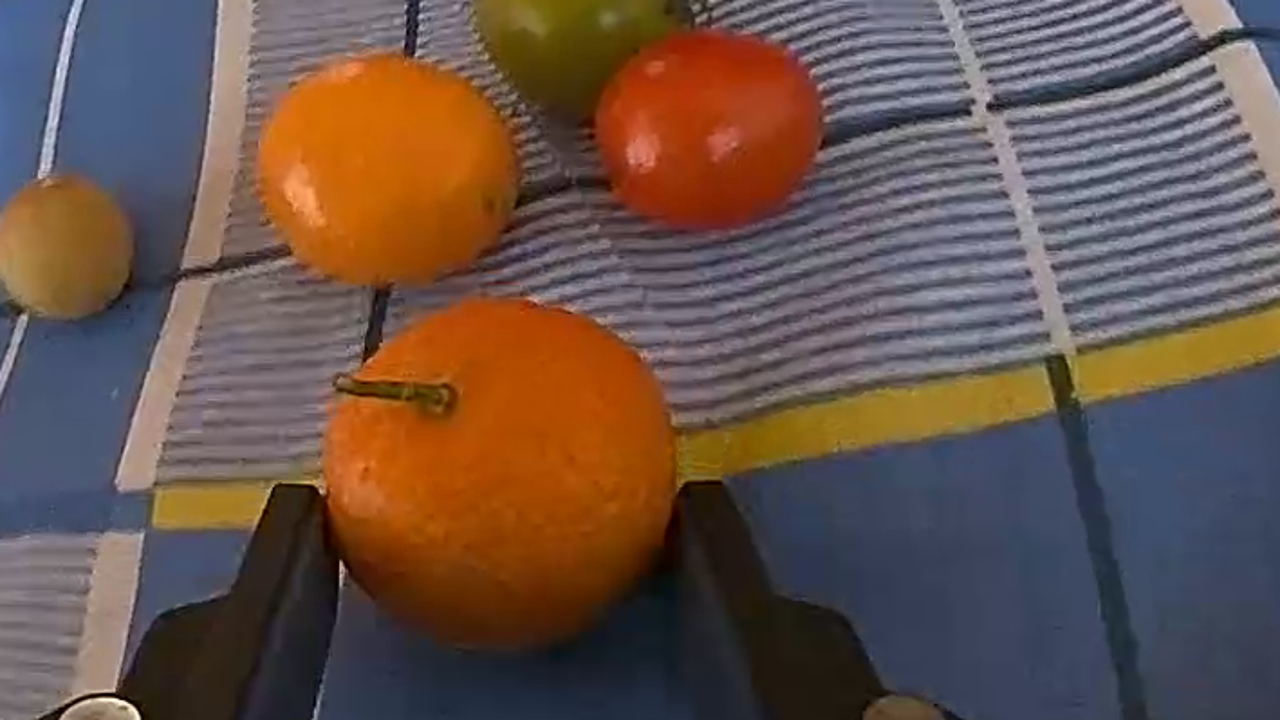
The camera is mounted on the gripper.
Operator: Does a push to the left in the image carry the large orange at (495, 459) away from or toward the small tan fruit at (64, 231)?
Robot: toward
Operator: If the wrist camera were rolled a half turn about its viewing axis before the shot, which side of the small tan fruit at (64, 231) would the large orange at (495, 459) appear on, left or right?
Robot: left
